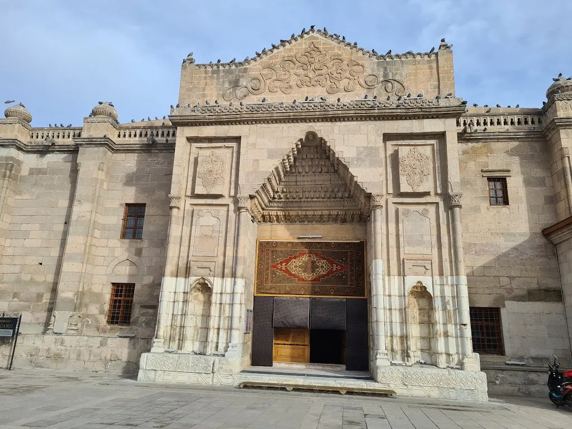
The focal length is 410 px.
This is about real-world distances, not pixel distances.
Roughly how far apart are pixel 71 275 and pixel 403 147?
1119cm

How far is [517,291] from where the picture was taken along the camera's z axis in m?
12.2

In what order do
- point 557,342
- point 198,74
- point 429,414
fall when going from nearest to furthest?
point 429,414
point 557,342
point 198,74

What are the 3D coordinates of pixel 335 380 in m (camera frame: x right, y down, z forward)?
(1.25, 4.20, 10.36)

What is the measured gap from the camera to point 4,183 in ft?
48.0

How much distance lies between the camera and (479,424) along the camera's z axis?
7.34m

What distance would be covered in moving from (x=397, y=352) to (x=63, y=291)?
34.1 feet

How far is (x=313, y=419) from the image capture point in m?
7.24

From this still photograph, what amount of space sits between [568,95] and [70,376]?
17182 millimetres

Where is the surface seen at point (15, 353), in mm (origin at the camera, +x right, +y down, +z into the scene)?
(-8519, 4387, 12867)

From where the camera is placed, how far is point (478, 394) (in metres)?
9.73

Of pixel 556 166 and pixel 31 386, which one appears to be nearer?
pixel 31 386

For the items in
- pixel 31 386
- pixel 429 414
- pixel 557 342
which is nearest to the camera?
pixel 429 414

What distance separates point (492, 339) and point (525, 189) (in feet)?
15.8

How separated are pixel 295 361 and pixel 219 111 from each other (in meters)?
8.72

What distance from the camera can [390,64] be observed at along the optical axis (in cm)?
1320

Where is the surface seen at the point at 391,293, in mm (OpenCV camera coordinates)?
(2829, 2124, 10984)

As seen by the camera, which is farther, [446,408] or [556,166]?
[556,166]

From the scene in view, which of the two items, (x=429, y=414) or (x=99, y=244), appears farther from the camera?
(x=99, y=244)

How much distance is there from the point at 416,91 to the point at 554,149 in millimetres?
4694

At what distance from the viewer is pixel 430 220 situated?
37.3 feet

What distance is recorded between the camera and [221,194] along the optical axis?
481 inches

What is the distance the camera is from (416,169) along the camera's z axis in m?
11.7
